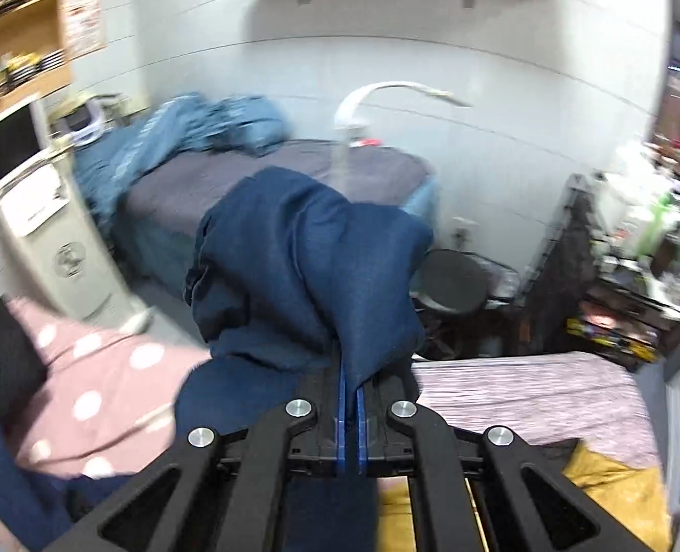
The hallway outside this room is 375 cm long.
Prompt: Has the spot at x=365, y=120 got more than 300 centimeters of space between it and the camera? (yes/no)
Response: No

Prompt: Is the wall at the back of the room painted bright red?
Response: No, the back wall is a pale whitish color.

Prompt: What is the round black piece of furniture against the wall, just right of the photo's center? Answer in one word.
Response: stool

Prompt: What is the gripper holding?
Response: dark blue fabric

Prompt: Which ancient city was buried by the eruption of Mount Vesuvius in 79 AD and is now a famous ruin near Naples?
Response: Pompeii

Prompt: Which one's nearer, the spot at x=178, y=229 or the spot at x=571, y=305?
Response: spot at x=571, y=305

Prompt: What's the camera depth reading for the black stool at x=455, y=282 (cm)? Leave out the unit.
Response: 110

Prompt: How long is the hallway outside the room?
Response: The hallway is 375 cm long.

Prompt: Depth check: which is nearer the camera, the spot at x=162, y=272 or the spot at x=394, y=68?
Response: spot at x=394, y=68

